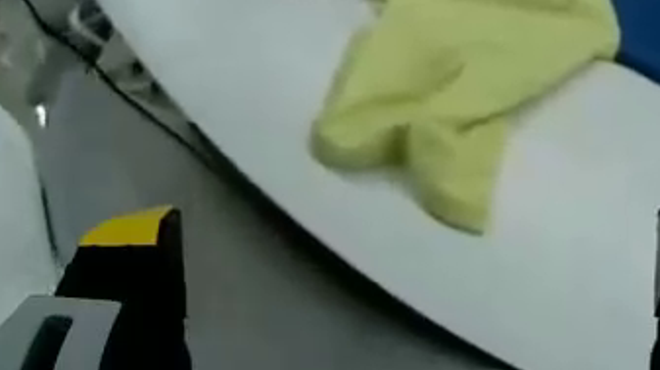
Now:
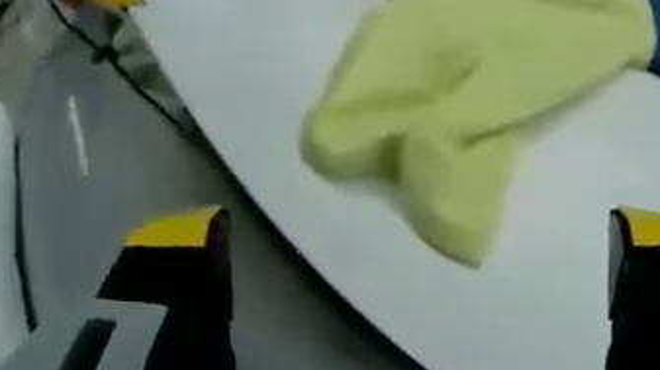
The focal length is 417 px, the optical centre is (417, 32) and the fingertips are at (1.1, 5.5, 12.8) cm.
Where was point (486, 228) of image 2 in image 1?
[485, 201]
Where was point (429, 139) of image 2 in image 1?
[431, 128]
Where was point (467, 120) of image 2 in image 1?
[457, 112]
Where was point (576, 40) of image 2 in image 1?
[549, 39]
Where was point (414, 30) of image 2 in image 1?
[403, 40]
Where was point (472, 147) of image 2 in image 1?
[468, 133]
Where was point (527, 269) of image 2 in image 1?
[526, 235]
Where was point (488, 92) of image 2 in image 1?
[474, 88]
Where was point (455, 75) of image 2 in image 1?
[444, 76]
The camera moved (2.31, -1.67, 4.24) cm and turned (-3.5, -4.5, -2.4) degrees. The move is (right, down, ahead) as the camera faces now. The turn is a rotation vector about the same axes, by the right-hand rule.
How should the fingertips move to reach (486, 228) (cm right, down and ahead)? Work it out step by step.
Match in image 1: (485, 201)
Lens distortion: too large to triangulate
Estimated depth ≈ 24.3 cm
Right of the camera ≈ 4.4 cm
Down from the camera ≈ 12.5 cm
Offset = (right, down, depth) − fingertips = (4.4, 12.5, 24.3) − (1.1, 5.5, 12.8) = (3.3, 7.0, 11.5) cm
Is that point where the fingertips would close? no
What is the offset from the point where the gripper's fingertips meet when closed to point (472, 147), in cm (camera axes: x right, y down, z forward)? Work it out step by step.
Match in image 1: (468, 133)
Lens distortion: small
Corrected for the turn = (468, 133) rotated by (3.5, 4.5, 2.4) degrees = (497, 110)
Shift in y = 110 − 147 = -37 px
Pixels from centre = 110 − 32 = 78 px
Depth = (focal length × move down − pixels from centre × move ahead) / shift = (417 × (-1.67) − 78 × 4.24) / (-37) = (-696.39 − 330.72) / (-37) = -1027.11 / (-37) = 27.8 cm
Right of the camera ≈ 3.8 cm
Down from the camera ≈ 7.9 cm
Offset = (right, down, depth) − fingertips = (3.8, 7.9, 27.8) − (1.1, 5.5, 12.8) = (2.7, 2.4, 15.0) cm
Is that point where the fingertips would close? no
